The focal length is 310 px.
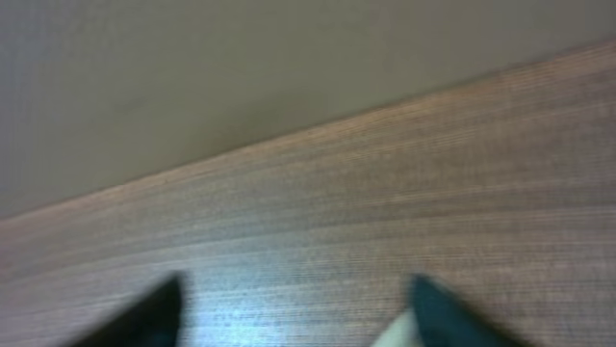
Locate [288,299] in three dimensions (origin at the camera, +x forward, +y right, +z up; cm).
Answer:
(22.5, -1.2, -9.1)

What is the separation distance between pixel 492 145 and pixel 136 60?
0.26 m

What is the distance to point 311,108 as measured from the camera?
272 mm

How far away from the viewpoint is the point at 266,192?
281 mm

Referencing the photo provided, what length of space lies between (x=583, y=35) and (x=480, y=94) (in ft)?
0.23

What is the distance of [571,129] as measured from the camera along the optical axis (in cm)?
19.7

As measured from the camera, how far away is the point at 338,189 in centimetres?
25.0

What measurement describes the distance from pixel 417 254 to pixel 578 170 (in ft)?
0.35

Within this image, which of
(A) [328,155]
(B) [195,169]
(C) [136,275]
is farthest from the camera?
(B) [195,169]

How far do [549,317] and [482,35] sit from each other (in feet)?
0.57

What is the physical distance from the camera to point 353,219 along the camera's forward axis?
232 millimetres

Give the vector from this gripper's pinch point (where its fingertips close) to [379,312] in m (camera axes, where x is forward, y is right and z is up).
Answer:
(0.099, 0.047, -0.053)

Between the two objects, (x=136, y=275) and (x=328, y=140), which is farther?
(x=136, y=275)

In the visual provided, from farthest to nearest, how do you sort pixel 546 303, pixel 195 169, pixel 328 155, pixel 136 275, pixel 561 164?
pixel 195 169
pixel 136 275
pixel 328 155
pixel 561 164
pixel 546 303

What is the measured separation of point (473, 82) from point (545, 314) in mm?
166

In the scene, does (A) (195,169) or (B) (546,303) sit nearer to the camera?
(B) (546,303)

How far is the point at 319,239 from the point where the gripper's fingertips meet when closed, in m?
0.14

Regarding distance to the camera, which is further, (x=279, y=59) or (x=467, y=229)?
(x=279, y=59)

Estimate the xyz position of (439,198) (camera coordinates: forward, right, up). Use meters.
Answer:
(0.212, 0.091, -0.017)

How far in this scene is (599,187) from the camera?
176mm

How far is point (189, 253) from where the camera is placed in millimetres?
286

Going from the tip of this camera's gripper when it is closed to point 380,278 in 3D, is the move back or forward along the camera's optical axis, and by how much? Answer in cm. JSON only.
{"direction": "forward", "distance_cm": 11.0}

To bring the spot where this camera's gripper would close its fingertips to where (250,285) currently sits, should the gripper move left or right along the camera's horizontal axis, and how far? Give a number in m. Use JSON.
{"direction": "left", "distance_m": 0.042}

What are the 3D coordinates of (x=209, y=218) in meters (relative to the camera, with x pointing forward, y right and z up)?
(0.295, -0.091, -0.043)

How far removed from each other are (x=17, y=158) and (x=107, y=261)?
15.4cm

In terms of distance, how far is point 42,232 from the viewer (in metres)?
0.42

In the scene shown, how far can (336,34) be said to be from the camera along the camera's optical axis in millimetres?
208
